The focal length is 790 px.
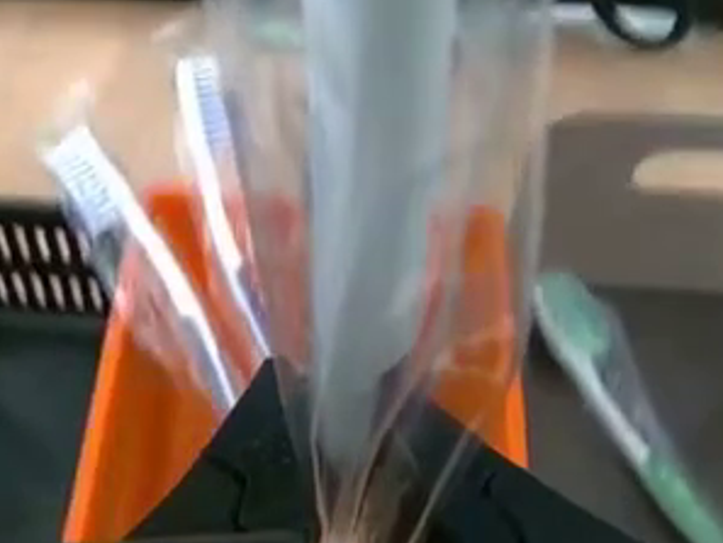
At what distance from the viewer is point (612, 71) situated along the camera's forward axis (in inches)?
13.92

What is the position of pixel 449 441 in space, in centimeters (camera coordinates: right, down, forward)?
(0.8, 1.7, 8.1)

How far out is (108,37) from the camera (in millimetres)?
347

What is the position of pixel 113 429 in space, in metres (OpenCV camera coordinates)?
(-0.067, 0.042, 0.205)

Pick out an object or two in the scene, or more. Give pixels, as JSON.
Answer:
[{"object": "wrapped toothbrush", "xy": [383, 122]}]

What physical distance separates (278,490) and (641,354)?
0.768ft

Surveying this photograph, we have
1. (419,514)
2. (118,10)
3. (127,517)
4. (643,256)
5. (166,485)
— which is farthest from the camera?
(118,10)

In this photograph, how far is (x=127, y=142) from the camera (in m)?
0.32

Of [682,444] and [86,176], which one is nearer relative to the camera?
[86,176]

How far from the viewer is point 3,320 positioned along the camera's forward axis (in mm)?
269

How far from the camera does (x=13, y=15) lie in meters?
0.35

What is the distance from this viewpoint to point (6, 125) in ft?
1.04

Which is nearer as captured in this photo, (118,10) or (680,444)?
(680,444)

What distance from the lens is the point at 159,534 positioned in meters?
0.06

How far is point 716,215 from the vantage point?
0.854ft

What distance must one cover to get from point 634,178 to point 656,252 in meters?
0.04

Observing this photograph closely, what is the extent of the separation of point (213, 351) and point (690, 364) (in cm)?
16.4

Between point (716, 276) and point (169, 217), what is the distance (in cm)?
18.7
